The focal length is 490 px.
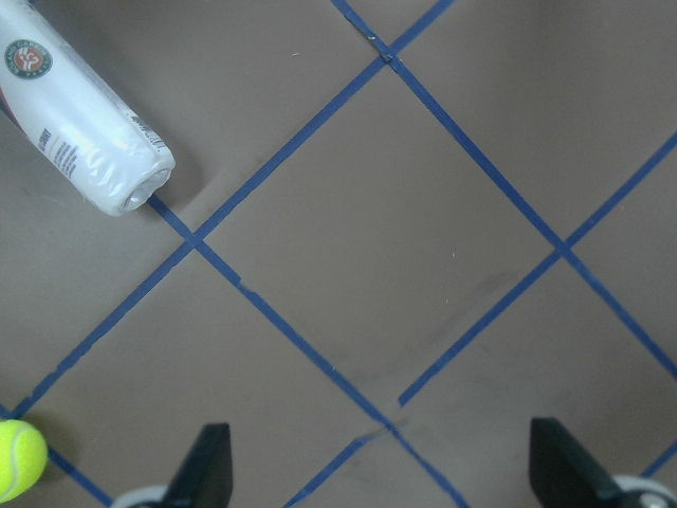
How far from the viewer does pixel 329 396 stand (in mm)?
462

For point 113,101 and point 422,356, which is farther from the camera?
point 422,356

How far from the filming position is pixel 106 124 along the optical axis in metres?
0.36

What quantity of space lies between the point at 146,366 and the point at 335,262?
197 mm

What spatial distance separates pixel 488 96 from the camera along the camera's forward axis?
446 mm

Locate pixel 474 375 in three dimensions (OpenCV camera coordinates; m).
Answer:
(0.129, 0.114, 0.470)

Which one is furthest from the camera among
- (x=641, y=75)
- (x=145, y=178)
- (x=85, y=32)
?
(x=641, y=75)

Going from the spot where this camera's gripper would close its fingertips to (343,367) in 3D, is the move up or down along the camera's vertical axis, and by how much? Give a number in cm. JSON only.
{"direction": "down", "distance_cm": 4.7}

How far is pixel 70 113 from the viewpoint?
0.35 metres

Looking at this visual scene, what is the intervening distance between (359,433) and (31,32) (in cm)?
42.5

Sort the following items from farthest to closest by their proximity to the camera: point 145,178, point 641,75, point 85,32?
point 641,75
point 85,32
point 145,178

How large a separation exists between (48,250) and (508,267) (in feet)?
1.37

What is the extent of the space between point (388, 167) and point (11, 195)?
0.33 meters

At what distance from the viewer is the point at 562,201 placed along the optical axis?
1.509 feet

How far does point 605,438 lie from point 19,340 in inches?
22.11

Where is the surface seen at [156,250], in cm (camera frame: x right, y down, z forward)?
(-16.4, -0.5, 43.8)

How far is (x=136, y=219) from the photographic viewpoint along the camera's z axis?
435 mm

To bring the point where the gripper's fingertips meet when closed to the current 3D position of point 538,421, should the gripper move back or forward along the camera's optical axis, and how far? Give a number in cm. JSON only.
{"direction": "back", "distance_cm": 2.0}

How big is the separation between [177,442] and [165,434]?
0.044 ft

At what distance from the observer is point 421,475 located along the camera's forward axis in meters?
0.48

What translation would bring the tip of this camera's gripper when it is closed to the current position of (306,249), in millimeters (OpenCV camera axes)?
(-43, -64, 287)

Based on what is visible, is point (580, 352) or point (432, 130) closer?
point (432, 130)

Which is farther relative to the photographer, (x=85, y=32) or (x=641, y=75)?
(x=641, y=75)

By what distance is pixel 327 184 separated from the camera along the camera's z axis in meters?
0.44

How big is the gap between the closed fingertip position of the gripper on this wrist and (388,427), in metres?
0.33

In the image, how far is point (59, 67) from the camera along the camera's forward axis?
1.164 ft

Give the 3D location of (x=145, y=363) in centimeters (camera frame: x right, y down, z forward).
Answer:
(-17.7, 9.8, 44.7)
